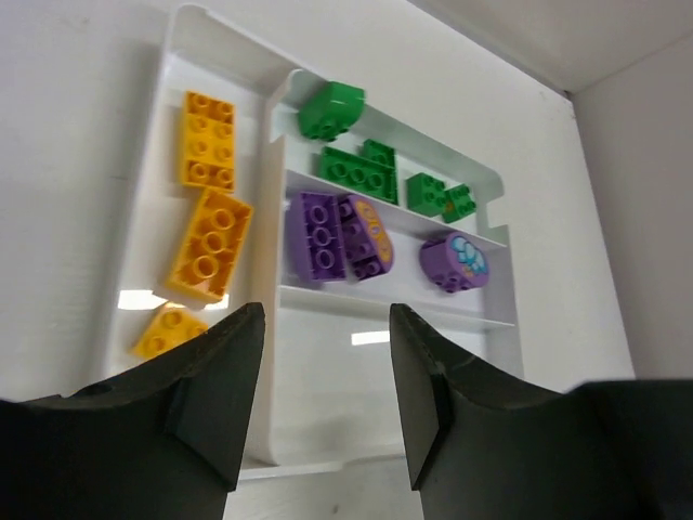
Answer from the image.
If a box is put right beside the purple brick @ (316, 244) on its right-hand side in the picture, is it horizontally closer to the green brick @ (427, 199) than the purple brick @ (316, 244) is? yes
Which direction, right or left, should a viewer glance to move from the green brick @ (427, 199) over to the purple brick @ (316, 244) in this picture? left
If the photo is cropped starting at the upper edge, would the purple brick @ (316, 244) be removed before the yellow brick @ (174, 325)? yes
